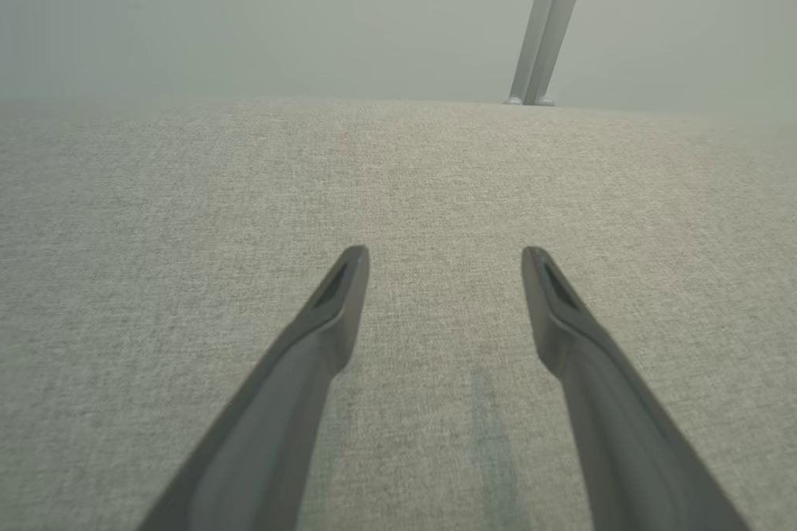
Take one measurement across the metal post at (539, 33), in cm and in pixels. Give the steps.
Physical size ~ 5.9 cm
Edges: (525, 30), (563, 40)
Size in pixels = sqrt((563 - 525)**2 + (40 - 30)**2) = 39 px
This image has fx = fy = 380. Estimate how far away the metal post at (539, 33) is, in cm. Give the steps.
Depth = focal length * physical size / size in pixels = 380 * 5.9 / 39 = 57.5 cm
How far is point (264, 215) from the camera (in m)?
0.182
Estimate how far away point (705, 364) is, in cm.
15.2
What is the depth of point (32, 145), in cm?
20.2
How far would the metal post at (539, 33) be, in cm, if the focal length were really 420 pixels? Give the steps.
Depth = focal length * physical size / size in pixels = 420 * 5.9 / 39 = 63.5 cm
